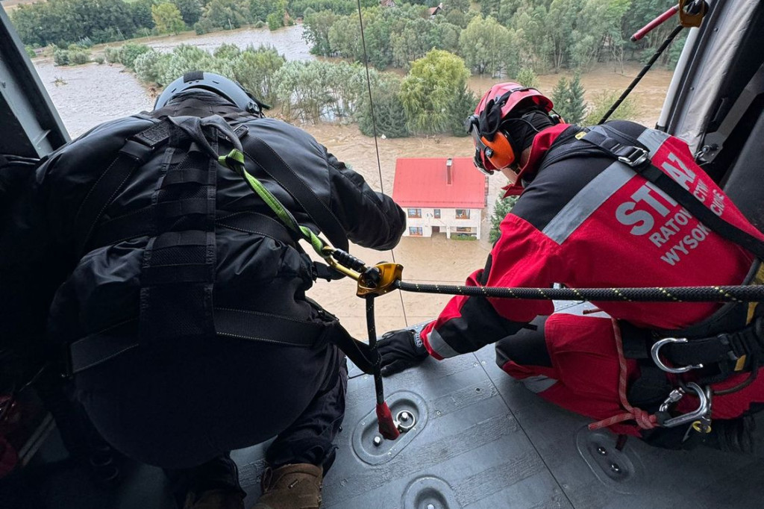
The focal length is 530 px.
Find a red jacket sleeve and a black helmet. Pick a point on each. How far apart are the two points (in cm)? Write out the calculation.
Red jacket sleeve: pixel (497, 314), depth ~ 125.9 cm
Black helmet: pixel (212, 86), depth ~ 129.1 cm
Offset in the image plane ~ 88.6 cm
Depth offset = 129.1 - 125.9 = 3.2 cm
Total distance = sqrt(offset in the image plane**2 + depth offset**2) = sqrt(88.6**2 + 3.2**2) = 88.7 cm
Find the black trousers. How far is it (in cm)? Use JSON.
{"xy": [218, 404], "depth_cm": 95.9}
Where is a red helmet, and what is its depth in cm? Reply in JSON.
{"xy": [494, 120], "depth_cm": 146.5}
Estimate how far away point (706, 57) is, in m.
1.612
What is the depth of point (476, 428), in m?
1.447
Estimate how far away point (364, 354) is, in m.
1.183
